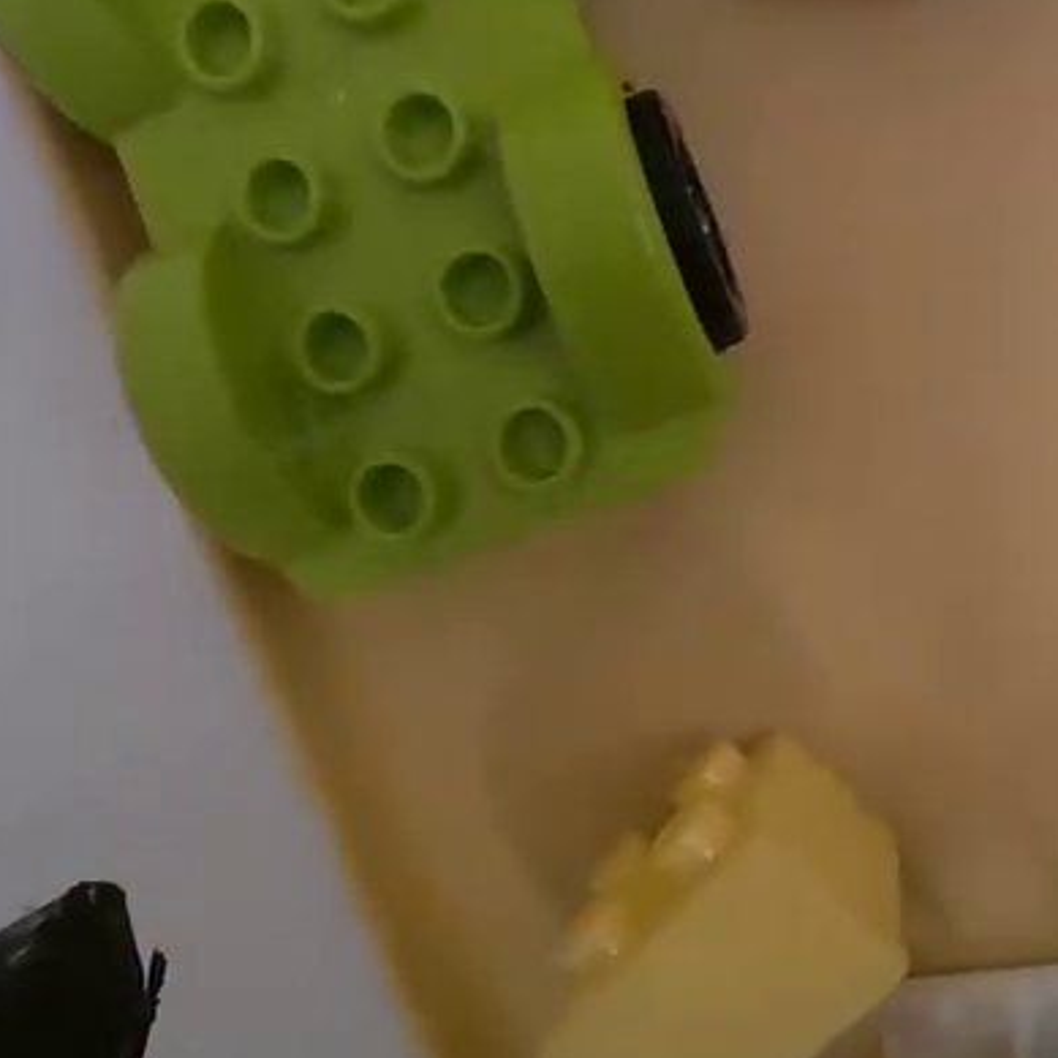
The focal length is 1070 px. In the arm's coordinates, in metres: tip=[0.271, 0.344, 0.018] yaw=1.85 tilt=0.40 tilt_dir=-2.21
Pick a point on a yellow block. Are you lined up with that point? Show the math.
Yellow block: pixel (746, 991)
Where the gripper would land: (680, 841)
Gap right in the picture: about 0.008 m
Gap up in the picture: about -0.015 m
Picture right, in the arm's axes = (cos(yaw), sin(yaw)) = (cos(1.85), sin(1.85)) = (-0.276, 0.961)
Picture up, in the arm's axes = (-sin(yaw), cos(yaw)) = (-0.961, -0.276)
Move = gap right * picture right + gap up * picture up = 0.008 * (-0.276, 0.961) + (-0.015) * (-0.961, -0.276) = (0.012, 0.012) m
Goal = tip + move = (0.271, 0.344) + (0.012, 0.012) = (0.283, 0.356) m
Distance to move = sqrt(0.012^2 + 0.012^2) = 0.017 m
Lined up (within 0.02 m)? 0.017 < 0.02, so yes
